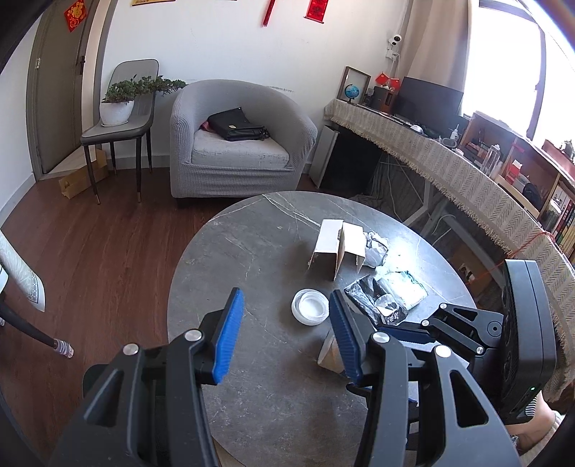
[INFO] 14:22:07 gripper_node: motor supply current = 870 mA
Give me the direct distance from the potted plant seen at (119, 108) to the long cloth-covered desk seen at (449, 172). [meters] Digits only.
1.615
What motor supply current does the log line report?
870 mA
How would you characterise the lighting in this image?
Bright, with daylight from the right.
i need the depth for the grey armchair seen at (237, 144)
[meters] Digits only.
1.005
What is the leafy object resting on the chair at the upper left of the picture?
It is a green plant in a white pot.
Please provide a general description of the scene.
The photo shows an indoor room with a dark wood-look floor and pale walls, seen from just above a round table with several small items on it. A black gripper with blue tips reaches in from the bottom edge. Seating stands towards the back, and a long surface with assorted belongings runs along the right side.
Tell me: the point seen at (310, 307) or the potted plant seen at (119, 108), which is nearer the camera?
point seen at (310, 307)
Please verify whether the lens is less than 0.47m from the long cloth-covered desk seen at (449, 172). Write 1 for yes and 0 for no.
0
